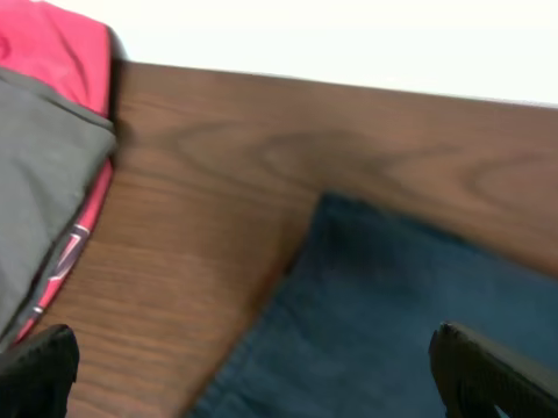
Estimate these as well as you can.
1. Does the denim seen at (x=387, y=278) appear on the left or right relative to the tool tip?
right
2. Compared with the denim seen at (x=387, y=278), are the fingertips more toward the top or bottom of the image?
bottom
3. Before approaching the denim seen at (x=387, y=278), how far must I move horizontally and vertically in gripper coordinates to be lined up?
right 11.0 cm and down 11.6 cm
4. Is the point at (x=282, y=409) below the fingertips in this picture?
yes
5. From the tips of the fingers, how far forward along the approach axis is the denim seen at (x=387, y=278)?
around 18.5 cm
